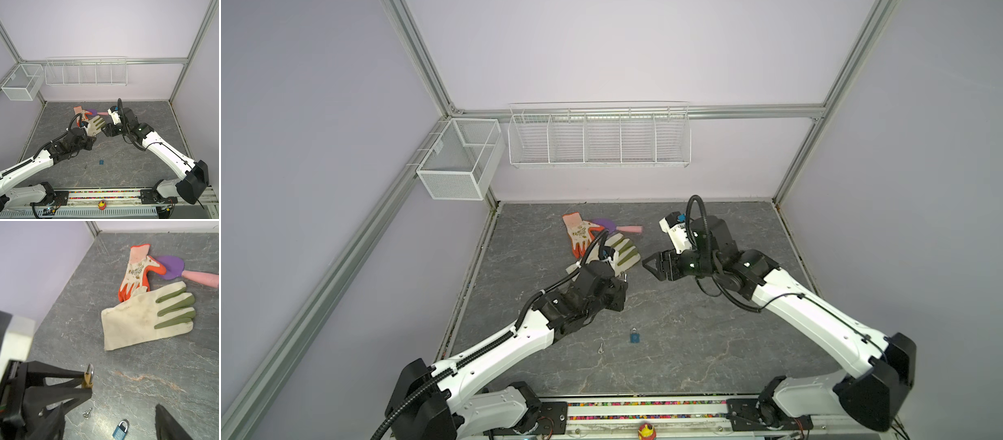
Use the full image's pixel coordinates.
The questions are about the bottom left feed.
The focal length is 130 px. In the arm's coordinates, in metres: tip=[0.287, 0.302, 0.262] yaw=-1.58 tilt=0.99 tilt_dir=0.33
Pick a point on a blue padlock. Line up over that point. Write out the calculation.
Blue padlock: at (120, 432)
Spot straight below the gripper: (159, 406)
Error right in the image ≈ -0.092 m
Error up in the image ≈ -0.050 m
Image right, in the arm's axes = (cos(yaw), sin(yaw)) = (cos(-1.58), sin(-1.58)) = (-0.009, -1.000)
Image up, in the arm's axes = (-sin(yaw), cos(yaw)) = (1.000, -0.009)
Move = error right × image right + error up × image up = -0.092 × (-0.009, -1.000) + (-0.050) × (1.000, -0.009) = (-0.049, 0.092) m
New position = tip + move = (0.287, 0.302) + (-0.049, 0.092) = (0.238, 0.394) m
Length of the move = √((-0.049)² + 0.092²) = 0.104 m
Lined up already (within 0.02 m)? 0.104 ≥ 0.02, so no
